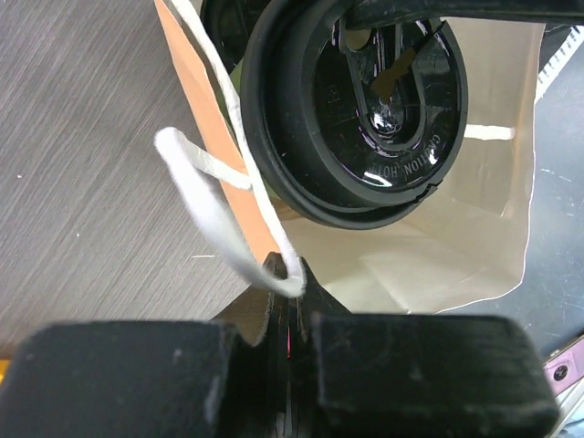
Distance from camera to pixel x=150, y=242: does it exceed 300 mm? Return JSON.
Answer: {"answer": true}
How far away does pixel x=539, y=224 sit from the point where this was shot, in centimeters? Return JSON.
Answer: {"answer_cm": 50.0}
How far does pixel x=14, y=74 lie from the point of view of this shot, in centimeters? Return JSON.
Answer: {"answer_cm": 31.1}
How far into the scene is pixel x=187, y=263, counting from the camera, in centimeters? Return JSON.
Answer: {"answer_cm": 38.9}
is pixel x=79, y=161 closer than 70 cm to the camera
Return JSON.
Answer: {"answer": true}
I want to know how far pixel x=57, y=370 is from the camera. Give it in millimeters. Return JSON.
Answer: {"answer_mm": 32}
